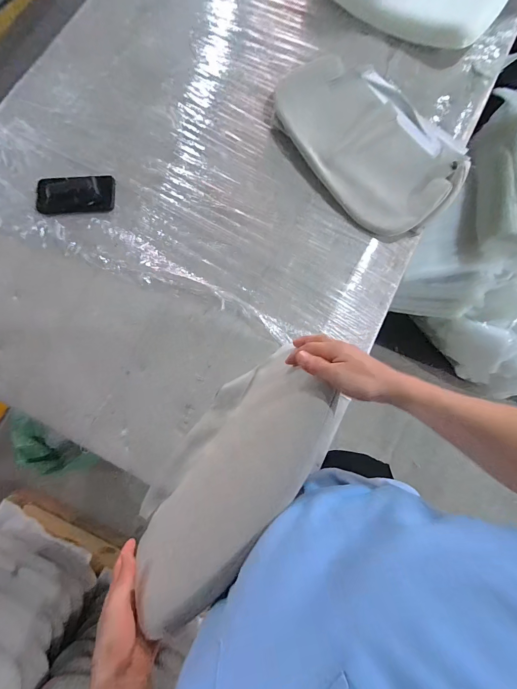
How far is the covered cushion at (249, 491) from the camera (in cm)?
49.1
